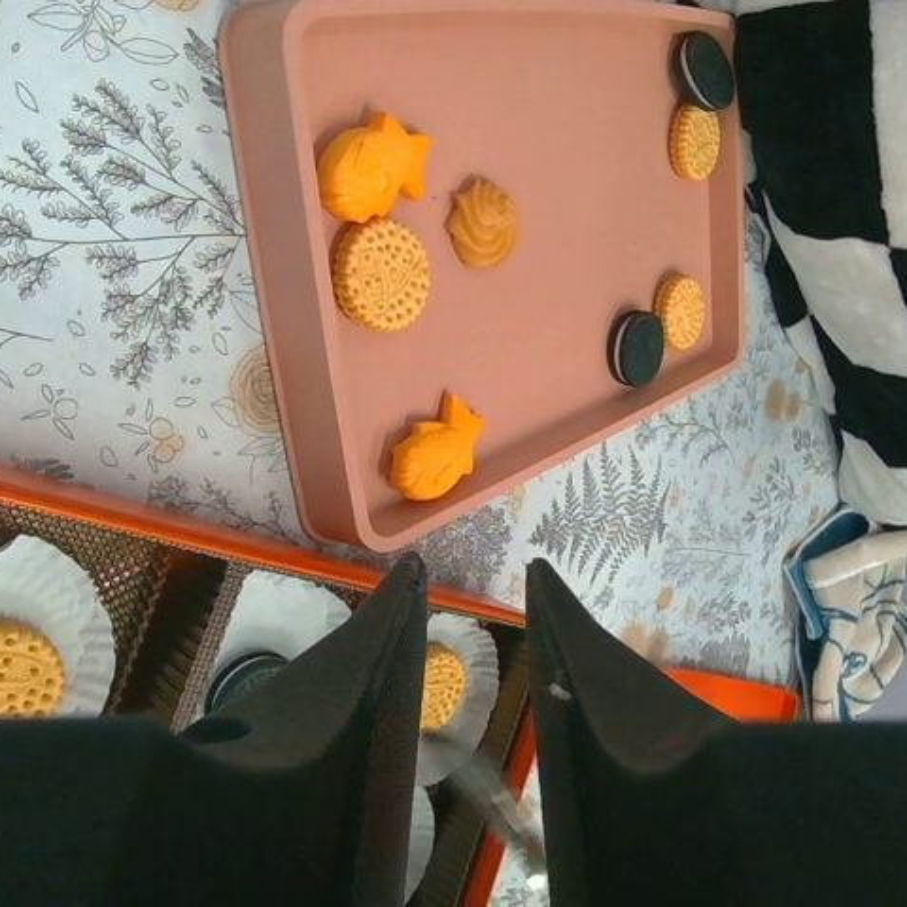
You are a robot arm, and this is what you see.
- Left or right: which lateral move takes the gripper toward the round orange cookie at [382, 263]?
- left
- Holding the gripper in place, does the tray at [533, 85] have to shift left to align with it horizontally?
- yes
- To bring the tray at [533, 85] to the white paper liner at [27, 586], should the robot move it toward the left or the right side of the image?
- left
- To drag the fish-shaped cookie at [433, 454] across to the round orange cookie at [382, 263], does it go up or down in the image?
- up
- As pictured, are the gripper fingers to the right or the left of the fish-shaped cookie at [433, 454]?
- right
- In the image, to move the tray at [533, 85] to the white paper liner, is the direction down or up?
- down
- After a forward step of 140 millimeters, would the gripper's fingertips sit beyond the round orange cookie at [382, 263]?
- no
